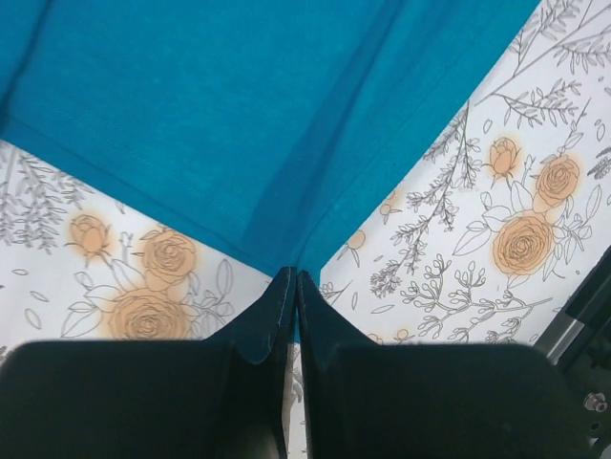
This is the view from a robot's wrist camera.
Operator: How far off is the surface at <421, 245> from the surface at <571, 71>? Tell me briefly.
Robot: Just about 12.0 cm.
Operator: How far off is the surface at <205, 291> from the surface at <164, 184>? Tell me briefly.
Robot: Just about 6.1 cm.
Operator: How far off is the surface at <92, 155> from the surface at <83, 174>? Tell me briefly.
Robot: Just about 1.0 cm.
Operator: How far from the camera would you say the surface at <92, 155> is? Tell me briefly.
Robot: Roughly 17.2 cm from the viewpoint.
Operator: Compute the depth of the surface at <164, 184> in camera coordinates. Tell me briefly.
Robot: Maybe 18.0 cm.
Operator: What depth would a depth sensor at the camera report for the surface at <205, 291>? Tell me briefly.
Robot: Somewhere near 20.2 cm.
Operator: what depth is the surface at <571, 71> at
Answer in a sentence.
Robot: The surface at <571, 71> sits about 19.6 cm away.
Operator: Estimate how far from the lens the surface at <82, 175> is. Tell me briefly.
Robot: Roughly 17.4 cm from the viewpoint.
